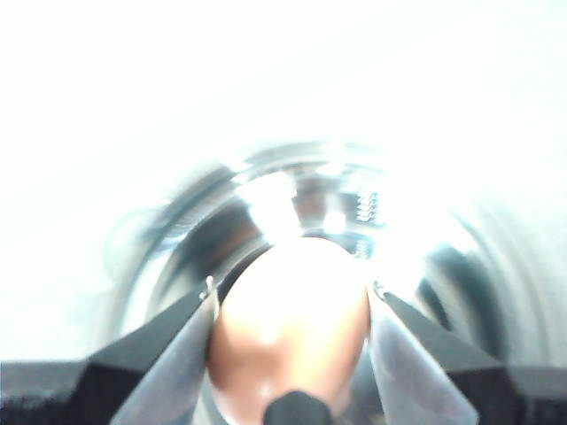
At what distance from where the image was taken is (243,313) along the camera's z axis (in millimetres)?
112

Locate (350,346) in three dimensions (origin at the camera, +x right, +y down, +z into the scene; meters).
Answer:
(0.017, 0.038, 0.111)

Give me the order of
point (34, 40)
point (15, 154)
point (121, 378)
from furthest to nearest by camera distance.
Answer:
point (34, 40) > point (15, 154) > point (121, 378)

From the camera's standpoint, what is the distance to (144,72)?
1.630 feet

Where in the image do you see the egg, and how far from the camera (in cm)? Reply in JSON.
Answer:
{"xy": [291, 328], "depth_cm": 10.6}

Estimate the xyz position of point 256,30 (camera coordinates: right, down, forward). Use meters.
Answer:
(-0.043, -0.228, 0.504)

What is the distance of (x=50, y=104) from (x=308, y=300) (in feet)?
1.673

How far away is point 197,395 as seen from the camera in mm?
119

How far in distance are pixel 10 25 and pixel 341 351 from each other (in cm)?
69.8

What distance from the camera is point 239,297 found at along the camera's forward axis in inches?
4.64

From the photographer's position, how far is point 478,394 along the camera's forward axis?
7.6 centimetres

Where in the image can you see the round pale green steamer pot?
(354, 213)

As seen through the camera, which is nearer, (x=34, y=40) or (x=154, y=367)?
(x=154, y=367)

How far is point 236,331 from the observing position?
11.0 centimetres

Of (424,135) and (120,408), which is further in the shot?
(424,135)

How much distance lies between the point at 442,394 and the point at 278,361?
3.9 centimetres

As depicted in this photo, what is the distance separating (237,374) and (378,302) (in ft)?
0.154

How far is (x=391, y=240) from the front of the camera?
0.916 feet

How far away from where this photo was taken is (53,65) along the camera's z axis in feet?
1.717
